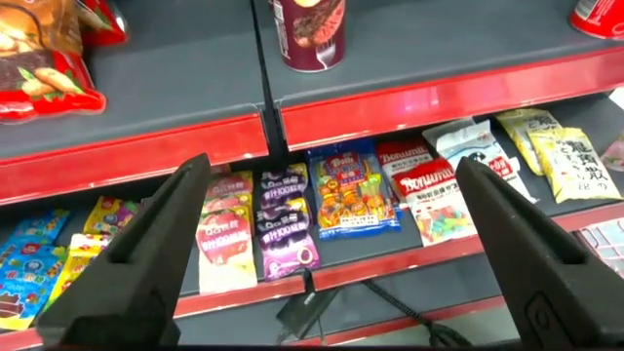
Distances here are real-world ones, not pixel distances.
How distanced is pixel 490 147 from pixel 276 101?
59.9cm

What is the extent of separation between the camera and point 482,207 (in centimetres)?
10.8

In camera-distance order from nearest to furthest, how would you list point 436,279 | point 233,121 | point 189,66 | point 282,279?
point 233,121
point 189,66
point 282,279
point 436,279

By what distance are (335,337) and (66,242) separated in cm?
74.7

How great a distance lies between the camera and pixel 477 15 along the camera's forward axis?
355 millimetres

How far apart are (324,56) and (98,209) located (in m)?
0.684

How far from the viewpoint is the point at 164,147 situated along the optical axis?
290 mm

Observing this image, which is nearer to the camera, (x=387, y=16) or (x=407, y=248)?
(x=387, y=16)

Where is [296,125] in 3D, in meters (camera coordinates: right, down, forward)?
(-0.014, -0.052, 0.290)

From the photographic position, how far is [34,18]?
11.66 inches

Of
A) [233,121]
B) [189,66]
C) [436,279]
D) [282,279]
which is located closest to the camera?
[233,121]

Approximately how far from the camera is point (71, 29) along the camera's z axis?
336mm

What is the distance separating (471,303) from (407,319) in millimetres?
207

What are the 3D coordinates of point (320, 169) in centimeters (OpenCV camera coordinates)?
(1.8, -2.9, 71.6)

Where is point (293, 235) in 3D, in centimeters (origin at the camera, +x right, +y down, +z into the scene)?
(-3.7, 10.9, 64.9)

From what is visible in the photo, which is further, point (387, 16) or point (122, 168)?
point (387, 16)

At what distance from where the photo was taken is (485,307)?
1.001 m

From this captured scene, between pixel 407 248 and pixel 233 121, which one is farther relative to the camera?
pixel 407 248

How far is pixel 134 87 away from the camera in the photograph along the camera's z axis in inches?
12.82

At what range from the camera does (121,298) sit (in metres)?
0.068

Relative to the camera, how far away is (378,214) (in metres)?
0.648

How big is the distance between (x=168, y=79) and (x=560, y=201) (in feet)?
2.524

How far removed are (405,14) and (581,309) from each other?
1.235 feet
